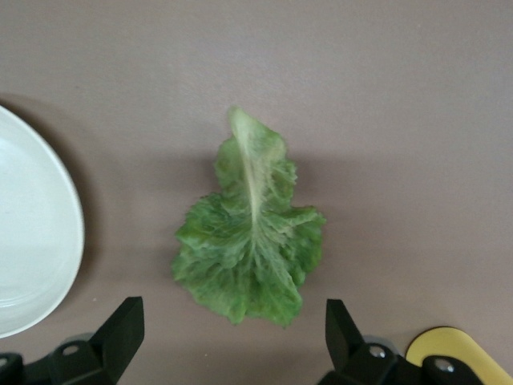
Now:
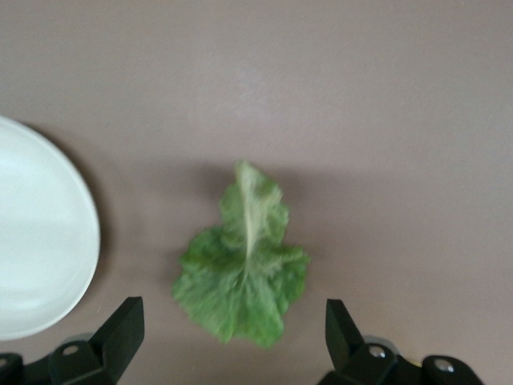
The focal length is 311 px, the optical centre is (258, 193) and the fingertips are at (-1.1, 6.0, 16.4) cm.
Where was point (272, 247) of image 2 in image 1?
[281, 210]
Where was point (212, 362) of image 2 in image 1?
[225, 347]
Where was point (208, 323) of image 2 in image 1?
[217, 303]
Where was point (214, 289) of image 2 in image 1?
[219, 264]
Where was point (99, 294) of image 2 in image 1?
[92, 285]
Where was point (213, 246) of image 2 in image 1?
[213, 216]
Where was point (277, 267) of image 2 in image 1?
[289, 233]
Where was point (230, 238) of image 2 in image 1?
[231, 204]
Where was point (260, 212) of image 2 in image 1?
[263, 168]
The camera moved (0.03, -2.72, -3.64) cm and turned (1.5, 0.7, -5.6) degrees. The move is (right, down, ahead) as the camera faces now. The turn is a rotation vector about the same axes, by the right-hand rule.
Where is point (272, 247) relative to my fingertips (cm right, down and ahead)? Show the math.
Match in image 1: (281, 210)
Lens distortion: small
Corrected for the turn = (281, 210) rotated by (-1.5, -0.7, 5.6) degrees = (275, 220)
Disparity in y = 220 - 247 = -27 px
Pixels from centre = 220 - 193 = 27 px
Depth = (focal length · move down - pixels from centre · move ahead) / disparity = (311 · (-2.72) - 27 · (-3.64)) / (-27) = (-845.92 - (-98.28)) / (-27) = -747.64 / (-27) = 27.7 cm
Right of the camera = (x - centre x) · depth / focal length = (272 - 258) · 27.7 / 311 = 1.2 cm
Down from the camera = (y - centre y) · depth / focal length = (247 - 193) · 27.7 / 311 = 4.8 cm
Offset = (right, down, depth) - fingertips = (1.2, 4.8, 27.7) - (-1.1, 6.0, 16.4) = (2.3, -1.2, 11.3) cm
Between the fingers? no
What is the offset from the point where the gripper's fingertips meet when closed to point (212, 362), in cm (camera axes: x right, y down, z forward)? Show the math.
Match in image 1: (225, 347)
Lens distortion: small
Corrected for the turn = (225, 347) rotated by (-1.5, -0.7, 5.6) degrees = (205, 353)
Disparity in y = 353 - 362 = -9 px, too small to triangulate
Depth ≈ 31.1 cm
Right of the camera ≈ -4.7 cm
Down from the camera ≈ 17.1 cm
Offset = (right, down, depth) - fingertips = (-4.7, 17.1, 31.1) - (-1.1, 6.0, 16.4) = (-3.6, 11.1, 14.7) cm
Between the fingers? no
